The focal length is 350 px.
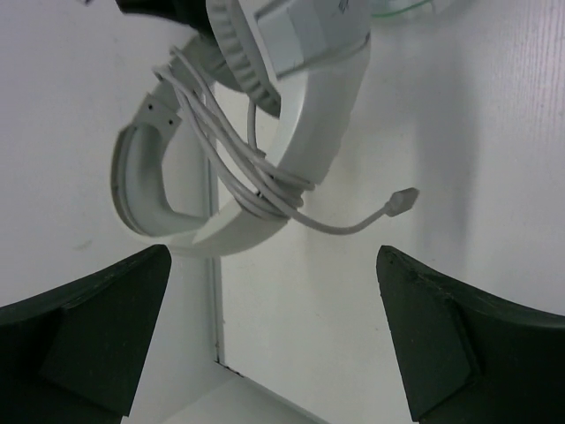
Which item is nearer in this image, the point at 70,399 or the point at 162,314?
the point at 70,399

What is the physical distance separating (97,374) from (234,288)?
1.768 ft

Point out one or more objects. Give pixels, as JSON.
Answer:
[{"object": "cable-wound headband", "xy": [327, 115]}]

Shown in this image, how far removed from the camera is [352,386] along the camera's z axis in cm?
49.1

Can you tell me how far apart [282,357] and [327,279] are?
0.178m

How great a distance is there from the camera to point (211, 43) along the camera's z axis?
0.790 feet

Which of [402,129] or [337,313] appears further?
[337,313]

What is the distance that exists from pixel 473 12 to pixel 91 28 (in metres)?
0.503

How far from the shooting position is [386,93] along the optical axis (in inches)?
15.82

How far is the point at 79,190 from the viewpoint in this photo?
0.514 meters

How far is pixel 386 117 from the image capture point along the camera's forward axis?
0.406 meters

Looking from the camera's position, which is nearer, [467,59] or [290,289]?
[467,59]

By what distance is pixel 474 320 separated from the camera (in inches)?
2.91

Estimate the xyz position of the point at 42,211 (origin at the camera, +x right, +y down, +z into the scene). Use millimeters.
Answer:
(-342, -7, 481)

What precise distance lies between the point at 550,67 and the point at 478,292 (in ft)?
1.051

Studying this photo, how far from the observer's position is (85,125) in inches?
20.01

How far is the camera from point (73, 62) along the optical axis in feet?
1.601

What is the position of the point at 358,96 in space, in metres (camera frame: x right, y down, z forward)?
(0.091, -0.148, 0.423)
